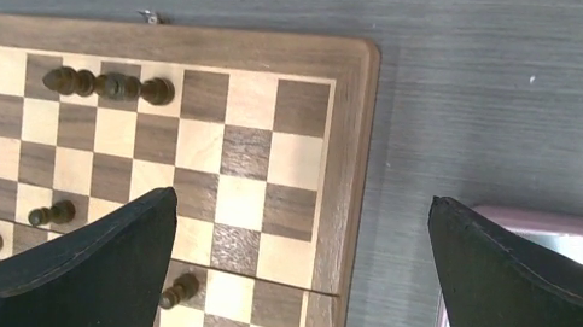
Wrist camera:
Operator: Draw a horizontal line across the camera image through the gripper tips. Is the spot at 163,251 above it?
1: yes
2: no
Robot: 2: no
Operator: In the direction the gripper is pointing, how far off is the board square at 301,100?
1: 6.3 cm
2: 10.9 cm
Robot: 2: 10.9 cm
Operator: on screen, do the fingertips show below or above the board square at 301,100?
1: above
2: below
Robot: 2: below
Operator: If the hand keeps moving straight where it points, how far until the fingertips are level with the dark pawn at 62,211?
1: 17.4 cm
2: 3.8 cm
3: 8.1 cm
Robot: 3: 8.1 cm
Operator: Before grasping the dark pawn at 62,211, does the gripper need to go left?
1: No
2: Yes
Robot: 2: Yes
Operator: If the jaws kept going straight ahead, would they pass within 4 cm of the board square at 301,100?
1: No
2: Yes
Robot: 1: No
